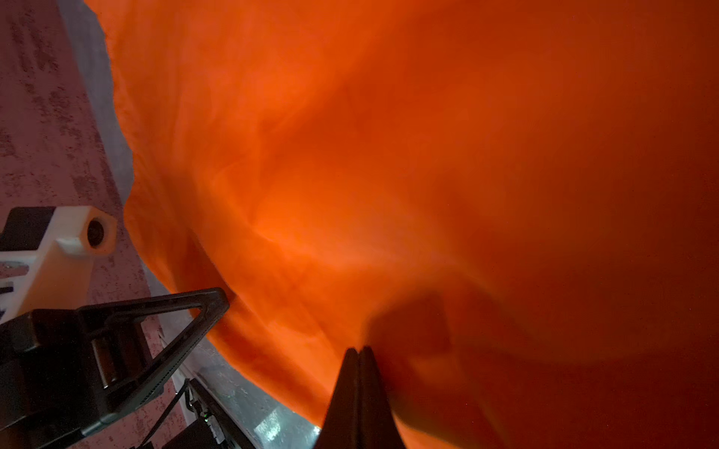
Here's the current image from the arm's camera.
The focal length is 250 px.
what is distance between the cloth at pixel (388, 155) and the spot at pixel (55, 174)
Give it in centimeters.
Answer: 65.9
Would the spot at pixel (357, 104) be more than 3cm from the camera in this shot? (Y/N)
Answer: Y
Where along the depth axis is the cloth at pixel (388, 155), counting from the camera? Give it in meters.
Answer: 0.070
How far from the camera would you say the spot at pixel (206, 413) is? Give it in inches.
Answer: 14.2
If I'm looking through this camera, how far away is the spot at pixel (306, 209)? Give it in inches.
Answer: 3.6
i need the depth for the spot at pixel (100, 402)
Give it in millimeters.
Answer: 139
